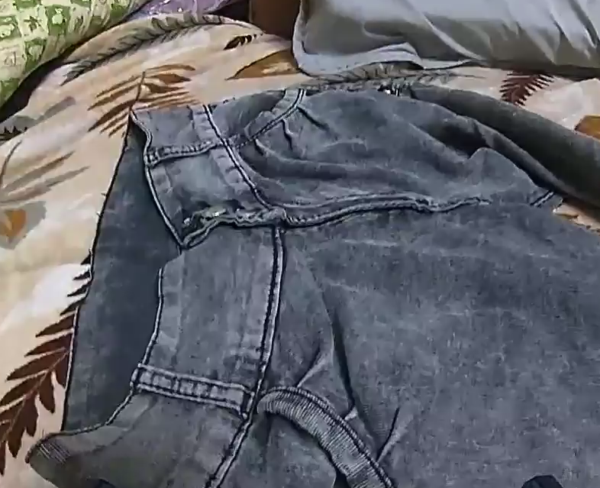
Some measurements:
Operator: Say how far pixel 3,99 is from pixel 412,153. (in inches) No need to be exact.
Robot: 18 inches
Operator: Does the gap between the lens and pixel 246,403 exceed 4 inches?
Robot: Yes
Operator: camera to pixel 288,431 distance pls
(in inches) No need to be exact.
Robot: 7 inches.
